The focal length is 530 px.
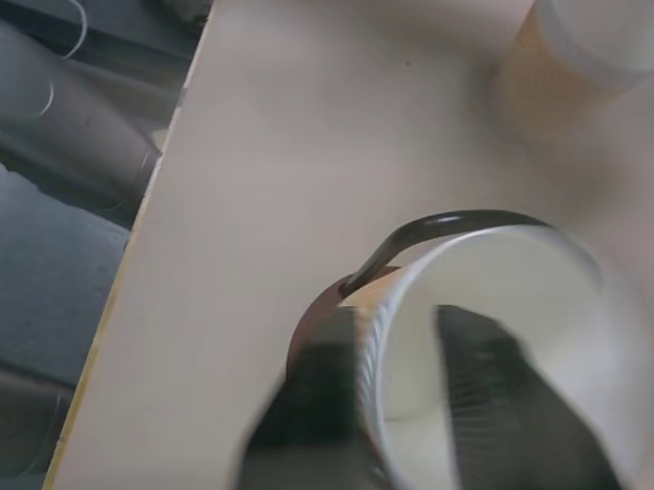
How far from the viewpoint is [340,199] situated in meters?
0.274

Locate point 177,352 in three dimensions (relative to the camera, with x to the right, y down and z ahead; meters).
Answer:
(-0.071, 0.051, 0.249)

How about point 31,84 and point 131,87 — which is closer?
point 31,84

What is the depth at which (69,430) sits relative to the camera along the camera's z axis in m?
0.237

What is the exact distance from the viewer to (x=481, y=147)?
29.0 cm

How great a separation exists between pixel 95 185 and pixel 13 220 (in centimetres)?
68.5

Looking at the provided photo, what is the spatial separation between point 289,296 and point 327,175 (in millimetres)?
66

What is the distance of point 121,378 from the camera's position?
24.4 cm

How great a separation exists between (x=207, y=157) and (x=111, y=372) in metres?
0.114

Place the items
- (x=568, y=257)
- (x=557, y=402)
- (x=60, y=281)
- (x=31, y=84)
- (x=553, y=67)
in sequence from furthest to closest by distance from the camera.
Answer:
1. (x=60, y=281)
2. (x=31, y=84)
3. (x=553, y=67)
4. (x=568, y=257)
5. (x=557, y=402)

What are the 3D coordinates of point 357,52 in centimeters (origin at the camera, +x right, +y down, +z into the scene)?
(1.7, -10.6, 29.4)

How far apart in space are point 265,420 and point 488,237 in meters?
0.074

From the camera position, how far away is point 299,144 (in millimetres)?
279

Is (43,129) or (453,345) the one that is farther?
(43,129)

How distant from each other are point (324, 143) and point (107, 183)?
9.07 inches

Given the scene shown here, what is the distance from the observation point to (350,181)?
27.7 centimetres

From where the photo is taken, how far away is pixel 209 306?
25.6cm

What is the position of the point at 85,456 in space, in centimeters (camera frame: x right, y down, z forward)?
(-10.9, 9.5, 23.4)

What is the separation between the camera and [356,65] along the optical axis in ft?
0.959

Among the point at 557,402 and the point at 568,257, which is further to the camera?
the point at 568,257

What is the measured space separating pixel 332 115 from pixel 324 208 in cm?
5.2

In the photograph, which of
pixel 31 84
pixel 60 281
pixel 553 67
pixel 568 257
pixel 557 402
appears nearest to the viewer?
pixel 557 402

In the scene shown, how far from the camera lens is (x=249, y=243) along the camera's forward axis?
26.5 centimetres
